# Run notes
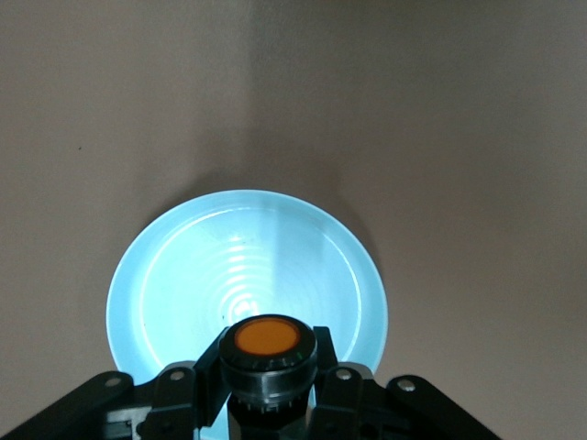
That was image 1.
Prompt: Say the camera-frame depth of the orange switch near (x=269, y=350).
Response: roughly 120 mm

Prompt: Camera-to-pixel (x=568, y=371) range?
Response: roughly 281 mm

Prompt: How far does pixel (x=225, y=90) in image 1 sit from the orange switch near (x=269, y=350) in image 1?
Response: roughly 169 mm

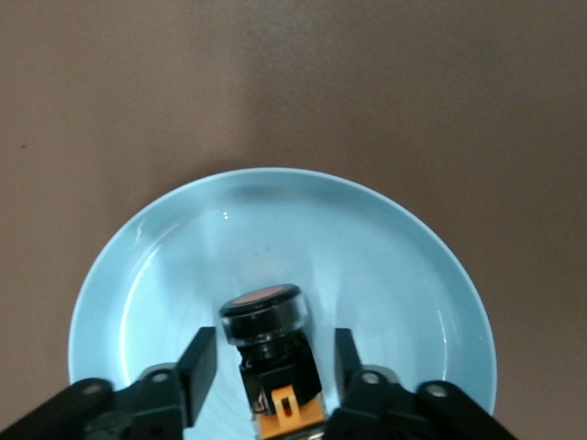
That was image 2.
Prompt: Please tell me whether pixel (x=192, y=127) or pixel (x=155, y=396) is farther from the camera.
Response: pixel (x=192, y=127)

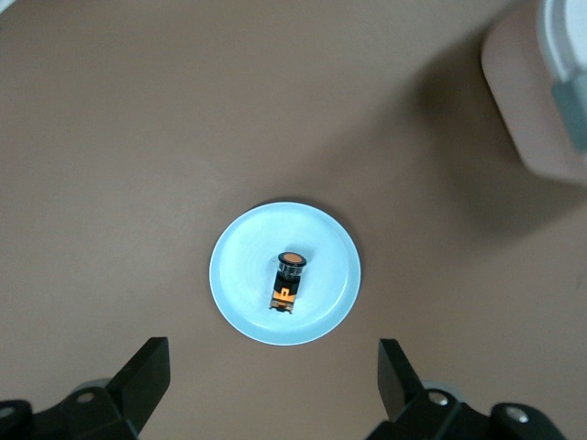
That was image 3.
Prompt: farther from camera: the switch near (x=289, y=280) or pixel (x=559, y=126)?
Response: the switch near (x=289, y=280)

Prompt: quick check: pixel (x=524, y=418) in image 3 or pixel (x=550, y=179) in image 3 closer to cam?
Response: pixel (x=524, y=418) in image 3

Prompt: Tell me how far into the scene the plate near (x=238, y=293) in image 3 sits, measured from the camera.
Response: roughly 453 mm

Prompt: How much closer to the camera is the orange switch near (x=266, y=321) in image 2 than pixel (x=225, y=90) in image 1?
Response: 84 mm

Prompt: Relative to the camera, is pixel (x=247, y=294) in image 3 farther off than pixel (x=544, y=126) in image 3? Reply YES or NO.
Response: YES

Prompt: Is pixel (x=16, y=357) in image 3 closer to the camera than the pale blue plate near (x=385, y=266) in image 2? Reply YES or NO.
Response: NO

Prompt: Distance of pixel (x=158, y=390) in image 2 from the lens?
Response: roughly 108 mm

